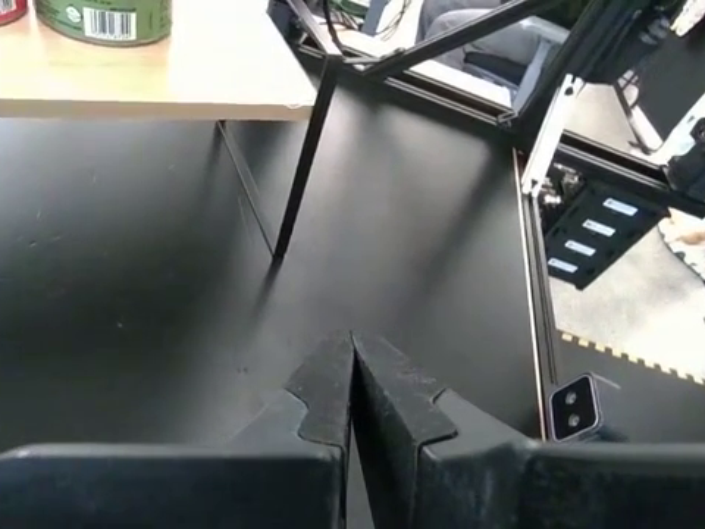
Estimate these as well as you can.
nearer the camera? the spot at pixel x=282, y=175 or the spot at pixel x=179, y=435
Format: JSON
Answer: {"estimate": "spot at pixel x=179, y=435"}
Report the depth value at the spot at pixel x=38, y=203. (Unit: inches) A rough figure will do. Format: JSON
Answer: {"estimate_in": 14}
Where along the depth axis is the spot at pixel x=306, y=80, counting from the camera? (Unit: inches) A rough figure will do. Format: JSON
Answer: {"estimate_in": 12}
What's the depth to the spot at pixel x=467, y=141? (Unit: inches) A rough figure will do. Format: JSON
Answer: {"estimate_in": 25}
the spot at pixel x=403, y=202 further than 8 in from cam
Format: JSON
Answer: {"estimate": true}
Can you tell how far the spot at pixel x=210, y=235 is from the camera? (Unit: inches) A rough figure will do. Format: JSON
Answer: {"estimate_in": 16}
